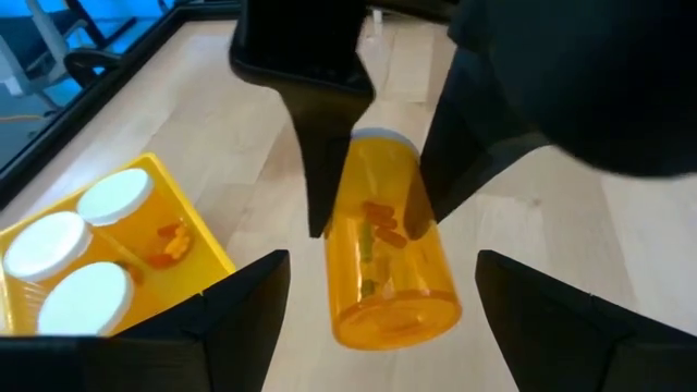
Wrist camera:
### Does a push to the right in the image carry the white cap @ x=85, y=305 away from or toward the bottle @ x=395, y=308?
Toward

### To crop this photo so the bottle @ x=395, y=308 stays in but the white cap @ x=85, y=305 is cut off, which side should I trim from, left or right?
Left

